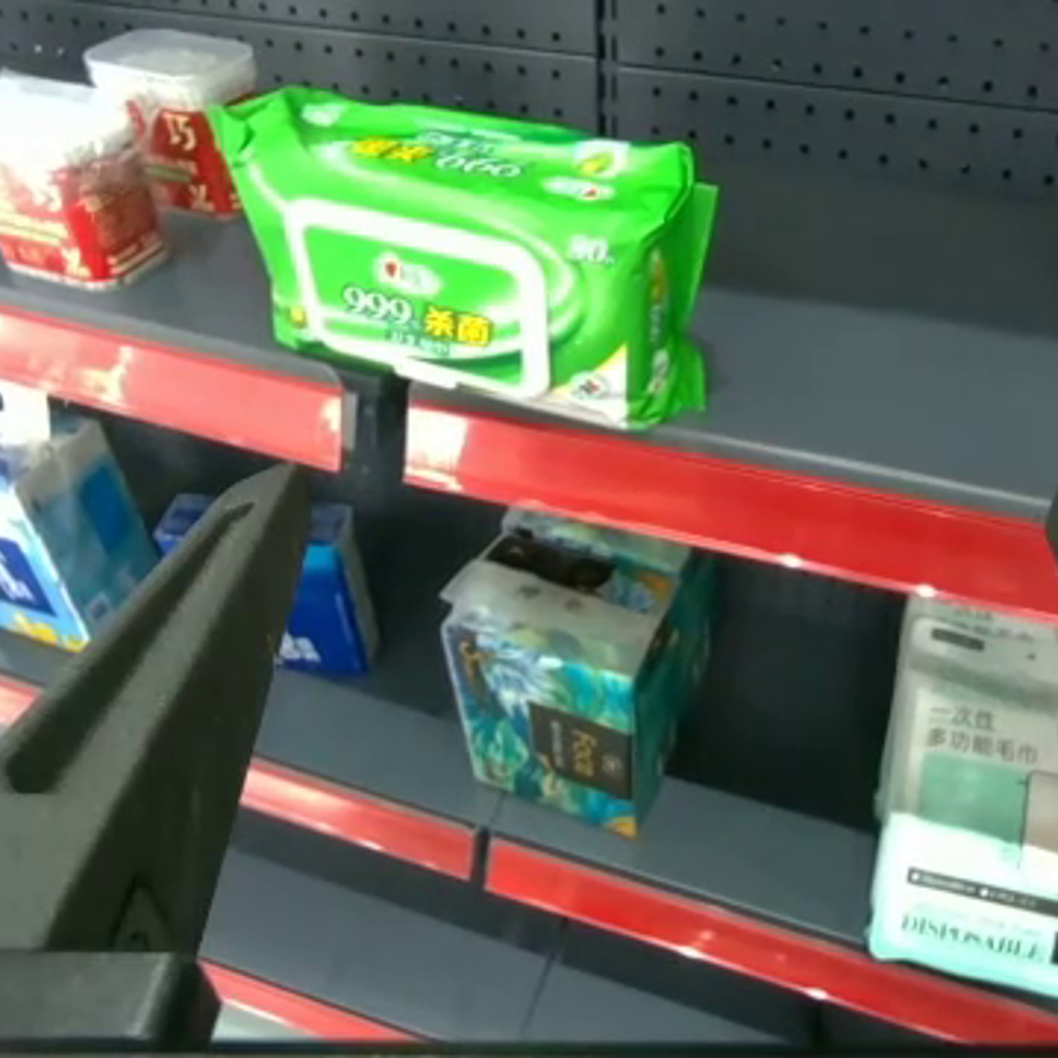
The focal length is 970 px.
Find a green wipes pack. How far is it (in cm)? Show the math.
Pixel: (480, 239)
Opposite edges: (252, 225), (694, 291)
Size in pixels = √((694 − 252)² + (291 − 225)²) = 447 px
Physical size ≈ 18.3 cm
Depth = focal length × physical size / size in pixels = 970 × 18.3 / 447 = 39.7 cm
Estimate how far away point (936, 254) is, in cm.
53.5
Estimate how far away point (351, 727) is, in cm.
78.2
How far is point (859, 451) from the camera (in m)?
0.40
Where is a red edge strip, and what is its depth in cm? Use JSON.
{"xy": [897, 994], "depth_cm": 64.2}
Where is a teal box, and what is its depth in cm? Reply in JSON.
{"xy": [22, 504], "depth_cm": 72.4}
